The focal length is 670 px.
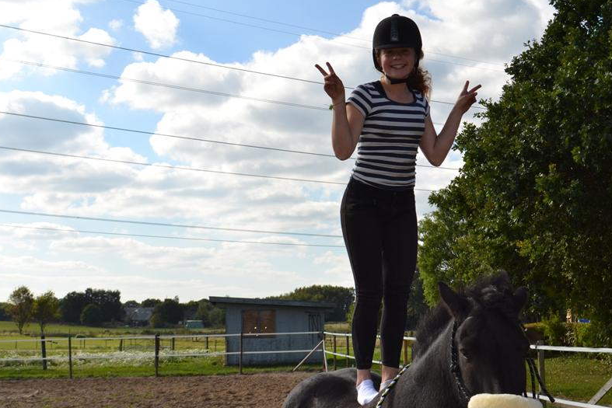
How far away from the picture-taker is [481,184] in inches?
697

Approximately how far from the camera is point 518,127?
16528 millimetres

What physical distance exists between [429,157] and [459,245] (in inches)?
804

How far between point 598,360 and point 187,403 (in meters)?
14.5

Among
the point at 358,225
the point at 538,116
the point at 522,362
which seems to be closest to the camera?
the point at 522,362

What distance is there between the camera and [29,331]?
70.5m

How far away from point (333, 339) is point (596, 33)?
1052 centimetres

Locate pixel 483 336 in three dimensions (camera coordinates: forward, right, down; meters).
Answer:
(2.04, 0.55, 0.41)

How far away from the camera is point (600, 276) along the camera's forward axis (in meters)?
18.7

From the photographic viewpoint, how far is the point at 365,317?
3.08 meters

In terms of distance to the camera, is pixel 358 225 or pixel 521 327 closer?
pixel 521 327

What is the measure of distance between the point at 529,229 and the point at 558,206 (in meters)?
1.74

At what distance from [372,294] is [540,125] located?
1337 cm

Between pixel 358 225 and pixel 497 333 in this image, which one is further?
pixel 358 225

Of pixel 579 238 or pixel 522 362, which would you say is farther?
pixel 579 238

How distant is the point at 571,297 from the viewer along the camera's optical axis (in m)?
19.6

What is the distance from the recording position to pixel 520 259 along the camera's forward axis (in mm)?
19141

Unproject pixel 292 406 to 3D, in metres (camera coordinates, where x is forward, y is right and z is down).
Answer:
(3.74, -0.07, 1.13)

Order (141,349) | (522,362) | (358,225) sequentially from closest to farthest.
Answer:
1. (522,362)
2. (358,225)
3. (141,349)

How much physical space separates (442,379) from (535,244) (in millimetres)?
15649

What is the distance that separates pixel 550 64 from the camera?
17.7m

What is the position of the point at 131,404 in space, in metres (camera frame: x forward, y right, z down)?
(14.18, -3.65, 4.19)

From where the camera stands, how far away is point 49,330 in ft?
238
